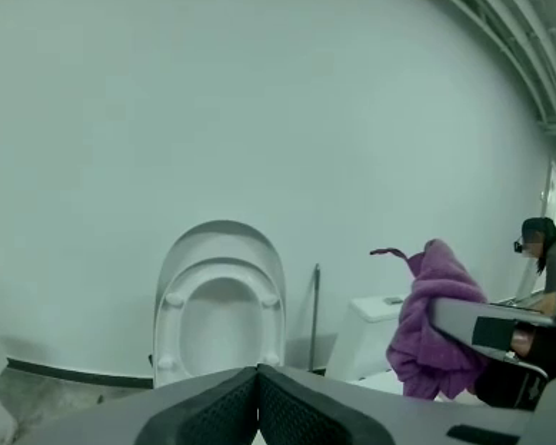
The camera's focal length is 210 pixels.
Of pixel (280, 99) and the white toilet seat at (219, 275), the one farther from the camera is pixel (280, 99).
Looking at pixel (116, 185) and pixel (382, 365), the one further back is pixel (382, 365).
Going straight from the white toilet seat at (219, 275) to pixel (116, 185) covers 588mm.
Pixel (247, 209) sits 888mm from the camera.
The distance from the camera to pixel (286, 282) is 994mm.
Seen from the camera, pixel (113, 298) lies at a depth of 755mm.
